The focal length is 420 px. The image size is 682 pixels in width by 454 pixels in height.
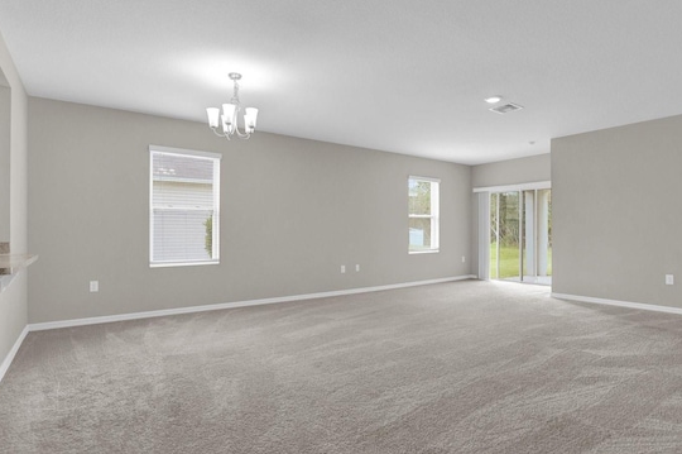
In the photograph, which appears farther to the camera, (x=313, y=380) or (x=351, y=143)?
(x=351, y=143)

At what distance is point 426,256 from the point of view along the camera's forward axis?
320 inches

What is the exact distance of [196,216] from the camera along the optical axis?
18.2 ft

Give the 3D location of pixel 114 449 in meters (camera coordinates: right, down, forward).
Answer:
(-1.13, 1.11, 2.11)

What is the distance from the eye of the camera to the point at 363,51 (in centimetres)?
332

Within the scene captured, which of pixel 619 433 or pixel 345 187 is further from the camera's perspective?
pixel 345 187

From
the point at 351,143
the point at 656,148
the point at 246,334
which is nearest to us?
the point at 246,334

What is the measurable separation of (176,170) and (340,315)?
2.80 meters

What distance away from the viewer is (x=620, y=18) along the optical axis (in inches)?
107

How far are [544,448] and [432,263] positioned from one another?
6.25 metres

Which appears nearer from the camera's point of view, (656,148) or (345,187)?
(656,148)

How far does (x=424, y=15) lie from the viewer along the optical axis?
2752 mm

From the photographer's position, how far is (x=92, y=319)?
15.7 ft

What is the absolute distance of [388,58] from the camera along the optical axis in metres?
3.45

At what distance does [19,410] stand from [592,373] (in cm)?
389

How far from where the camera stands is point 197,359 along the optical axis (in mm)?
3532

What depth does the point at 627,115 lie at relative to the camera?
199 inches

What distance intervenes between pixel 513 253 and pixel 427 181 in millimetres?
2245

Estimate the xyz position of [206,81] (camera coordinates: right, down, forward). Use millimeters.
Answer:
(-1281, -1387, 4044)

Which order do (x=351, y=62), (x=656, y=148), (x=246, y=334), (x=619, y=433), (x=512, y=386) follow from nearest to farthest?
1. (x=619, y=433)
2. (x=512, y=386)
3. (x=351, y=62)
4. (x=246, y=334)
5. (x=656, y=148)

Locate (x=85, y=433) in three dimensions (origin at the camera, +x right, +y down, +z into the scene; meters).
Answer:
(-1.38, 1.11, 2.29)

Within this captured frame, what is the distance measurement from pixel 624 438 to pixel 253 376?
2.37m

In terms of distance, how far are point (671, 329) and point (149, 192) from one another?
6.09 metres
